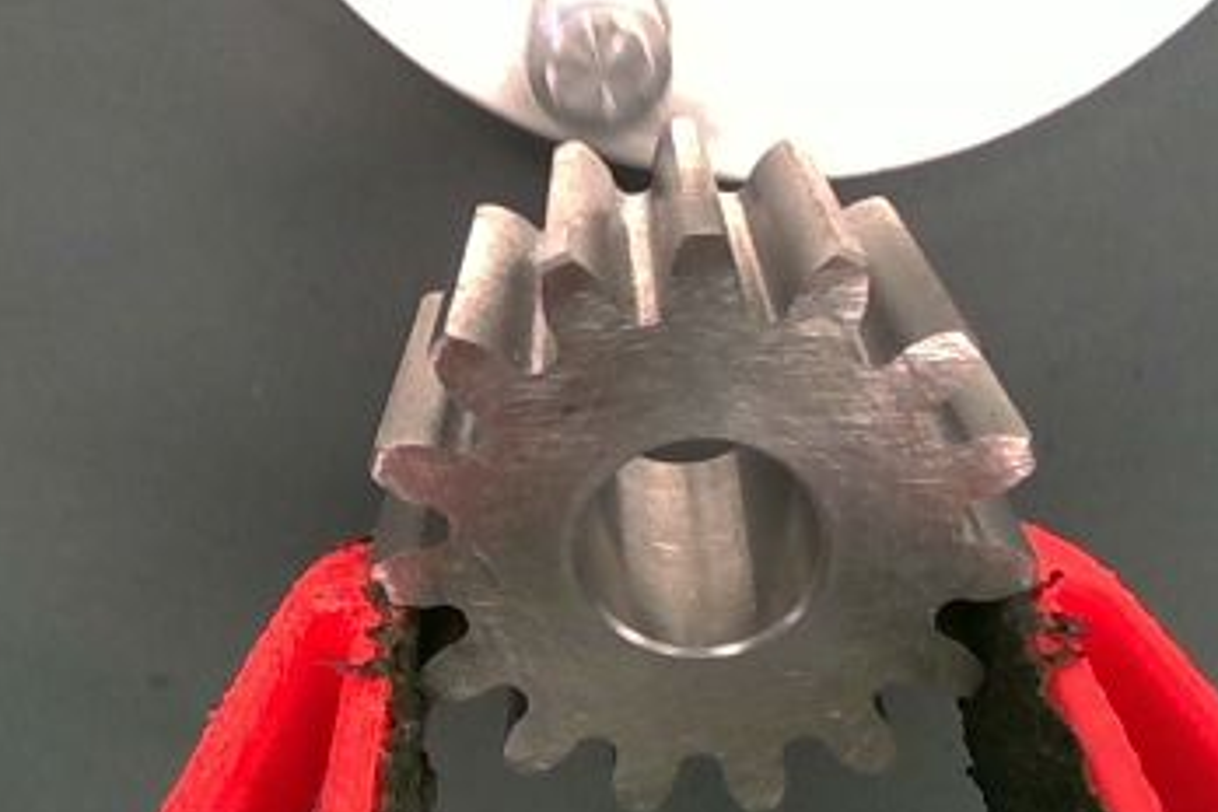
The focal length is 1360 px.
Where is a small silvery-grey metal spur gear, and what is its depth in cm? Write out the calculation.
Location: (694, 379)
Opposite edges: (460, 608), (960, 318)
Span in the image = √((960 - 460)² + (608 - 318)²) = 578 px
True span ≈ 3.5 cm
Depth = focal length × true span / span in the image = 1360 × 3.5 / 578 = 8.2 cm
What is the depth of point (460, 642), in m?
0.085
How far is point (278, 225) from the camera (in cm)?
17.3
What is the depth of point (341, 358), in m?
0.179
